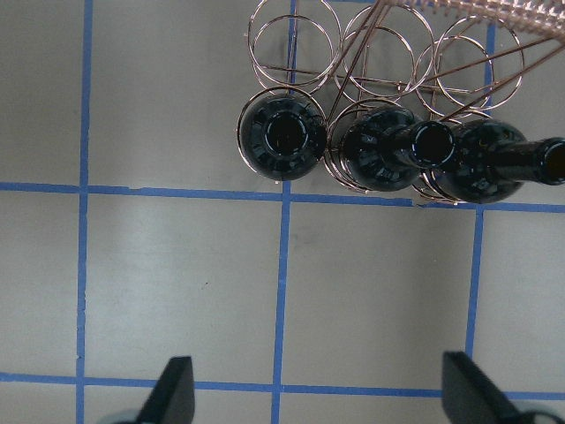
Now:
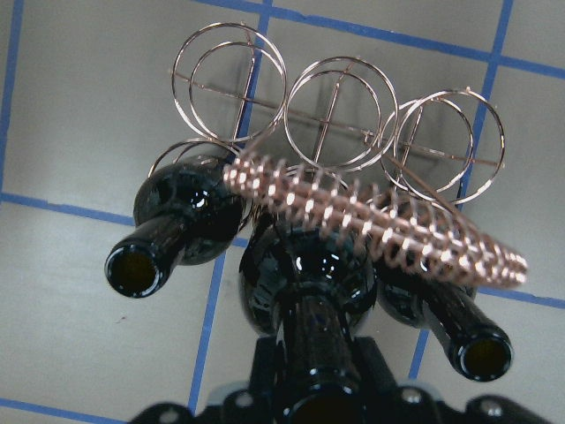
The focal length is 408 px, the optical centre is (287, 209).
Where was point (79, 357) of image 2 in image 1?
[171, 326]
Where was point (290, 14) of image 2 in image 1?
out of view
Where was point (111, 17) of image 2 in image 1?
[167, 20]
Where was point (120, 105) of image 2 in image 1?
[183, 93]
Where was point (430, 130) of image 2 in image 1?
[451, 72]
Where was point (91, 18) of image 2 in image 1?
[150, 24]
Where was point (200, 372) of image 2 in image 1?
[282, 324]
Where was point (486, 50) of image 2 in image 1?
out of view
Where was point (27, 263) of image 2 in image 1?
[116, 246]
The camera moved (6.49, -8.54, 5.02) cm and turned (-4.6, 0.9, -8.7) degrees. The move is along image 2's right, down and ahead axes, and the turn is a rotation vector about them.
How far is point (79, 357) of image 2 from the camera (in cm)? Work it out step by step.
Match in image 1: (171, 326)
Lens distortion: small
Corrected for the turn = (171, 326) rotated by (4.6, -0.9, 8.7) degrees = (152, 273)
Disparity in y = 273 − 357 = -84 px
Pixels from centre = 273 − 209 = 64 px
Depth = (focal length × move down − pixels from centre × move ahead) ÷ disparity = (408 × (-8.54) − 64 × 5.02) ÷ (-84) = (-3484.32 − 321.28) ÷ (-84) = -3805.6 ÷ (-84) = 45.3 cm
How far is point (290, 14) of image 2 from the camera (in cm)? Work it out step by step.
Match in image 1: out of view, so can't triangulate
Depth by eye ≈ 40.4 cm
